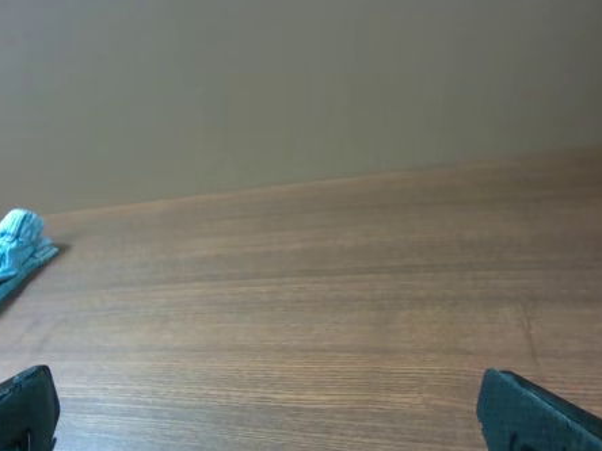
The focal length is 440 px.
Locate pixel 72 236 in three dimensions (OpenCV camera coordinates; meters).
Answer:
(-0.346, 0.016, 0.645)

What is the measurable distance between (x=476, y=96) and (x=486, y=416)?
523 millimetres

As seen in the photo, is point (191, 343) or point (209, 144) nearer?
point (191, 343)

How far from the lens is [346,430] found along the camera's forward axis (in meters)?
0.29

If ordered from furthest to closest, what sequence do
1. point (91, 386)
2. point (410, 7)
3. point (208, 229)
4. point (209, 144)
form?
point (209, 144) > point (208, 229) > point (410, 7) > point (91, 386)

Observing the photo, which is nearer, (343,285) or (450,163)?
(343,285)

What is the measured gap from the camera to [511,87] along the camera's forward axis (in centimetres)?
53.6

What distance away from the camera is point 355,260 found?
0.45 meters

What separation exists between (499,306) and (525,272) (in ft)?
0.16

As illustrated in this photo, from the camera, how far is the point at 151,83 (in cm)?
59.5

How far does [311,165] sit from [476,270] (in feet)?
0.97

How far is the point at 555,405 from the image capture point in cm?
7.6

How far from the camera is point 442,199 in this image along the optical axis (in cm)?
51.9

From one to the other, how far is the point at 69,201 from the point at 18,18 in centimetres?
28.3

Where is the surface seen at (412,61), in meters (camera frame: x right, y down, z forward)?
(0.134, -0.197, 0.536)

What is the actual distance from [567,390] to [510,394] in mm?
244

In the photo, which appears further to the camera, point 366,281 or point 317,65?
point 317,65

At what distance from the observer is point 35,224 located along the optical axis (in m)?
0.58

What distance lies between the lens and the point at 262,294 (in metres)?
0.43

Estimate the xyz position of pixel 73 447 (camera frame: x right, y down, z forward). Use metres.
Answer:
(-0.167, 0.164, 0.311)

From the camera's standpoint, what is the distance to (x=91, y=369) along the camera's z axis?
0.38 m

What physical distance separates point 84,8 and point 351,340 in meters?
0.53

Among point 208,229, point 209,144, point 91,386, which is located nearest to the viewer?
point 91,386
